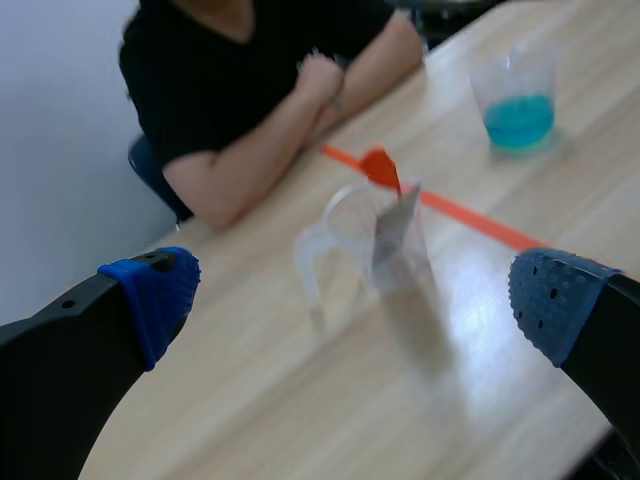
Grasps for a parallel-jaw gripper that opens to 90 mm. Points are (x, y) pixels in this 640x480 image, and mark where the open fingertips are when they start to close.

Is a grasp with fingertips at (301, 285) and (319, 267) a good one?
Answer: No

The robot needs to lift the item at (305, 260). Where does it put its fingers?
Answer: [[298, 279], [322, 272]]

